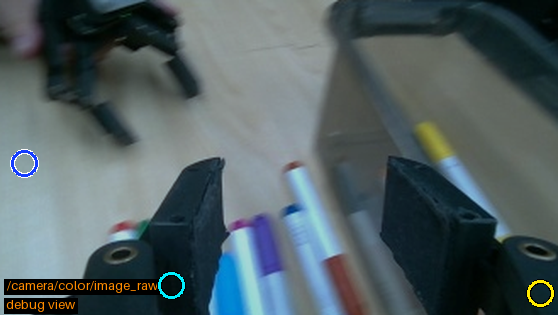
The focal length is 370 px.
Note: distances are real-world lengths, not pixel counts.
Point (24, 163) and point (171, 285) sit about 27.4 centimetres from each other.
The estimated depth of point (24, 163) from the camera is 28.0 centimetres.
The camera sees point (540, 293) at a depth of 5.5 centimetres.
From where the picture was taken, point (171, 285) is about 7.1 centimetres away.
